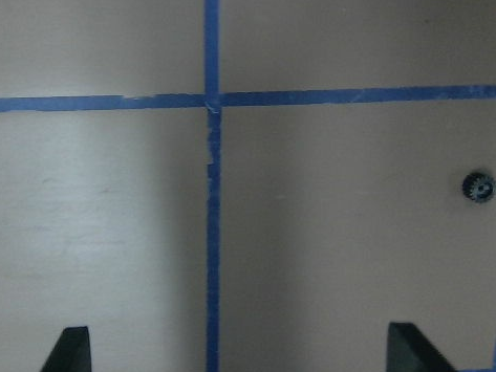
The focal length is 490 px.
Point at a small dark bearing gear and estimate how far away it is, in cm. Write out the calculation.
Pixel: (478, 183)
Endpoints: (465, 180), (493, 194)
Size in pixels = sqrt((493 - 465)**2 + (194 - 180)**2) = 31 px
Physical size ~ 2.5 cm
Depth = focal length * physical size / size in pixels = 490 * 2.5 / 31 = 39.5 cm
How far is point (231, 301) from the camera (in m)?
0.383
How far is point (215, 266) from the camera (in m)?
0.375
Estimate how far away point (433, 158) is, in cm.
36.2
